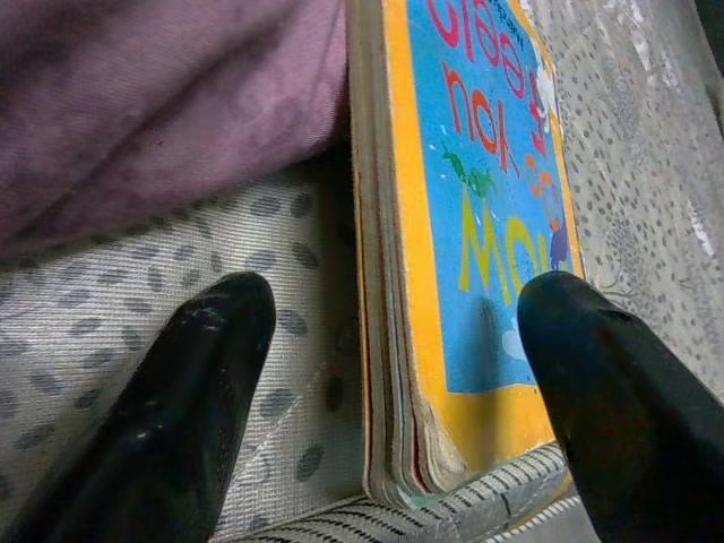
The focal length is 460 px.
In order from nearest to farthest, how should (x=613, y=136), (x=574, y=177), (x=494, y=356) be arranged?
(x=494, y=356), (x=574, y=177), (x=613, y=136)

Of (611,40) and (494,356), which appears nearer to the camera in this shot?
(494,356)

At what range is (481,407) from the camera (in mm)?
101

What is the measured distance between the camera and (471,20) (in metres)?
0.15

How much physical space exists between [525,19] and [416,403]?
18.9cm

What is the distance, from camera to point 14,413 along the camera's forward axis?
3.11 inches

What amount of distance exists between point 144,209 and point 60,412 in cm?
3.9

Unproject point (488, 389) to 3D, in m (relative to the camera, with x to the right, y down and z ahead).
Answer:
(0.028, 0.027, 0.105)

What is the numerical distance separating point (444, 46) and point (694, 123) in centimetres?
45.6

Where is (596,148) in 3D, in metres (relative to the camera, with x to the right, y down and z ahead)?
(0.132, -0.070, 0.263)

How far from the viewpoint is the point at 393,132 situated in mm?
101

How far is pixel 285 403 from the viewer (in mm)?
109

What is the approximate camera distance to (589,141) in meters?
0.26

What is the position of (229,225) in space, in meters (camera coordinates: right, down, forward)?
(-0.034, -0.011, 0.113)

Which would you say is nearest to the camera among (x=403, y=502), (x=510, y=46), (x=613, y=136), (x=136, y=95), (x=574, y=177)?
(x=136, y=95)

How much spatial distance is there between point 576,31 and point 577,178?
0.421 ft

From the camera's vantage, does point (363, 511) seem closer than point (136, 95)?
No

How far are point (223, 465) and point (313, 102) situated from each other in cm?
7.4

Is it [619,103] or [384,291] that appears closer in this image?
[384,291]

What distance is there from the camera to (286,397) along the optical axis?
0.11 meters

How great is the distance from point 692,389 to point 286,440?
80 mm

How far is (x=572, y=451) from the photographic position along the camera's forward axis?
0.08 meters

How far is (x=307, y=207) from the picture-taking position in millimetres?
129
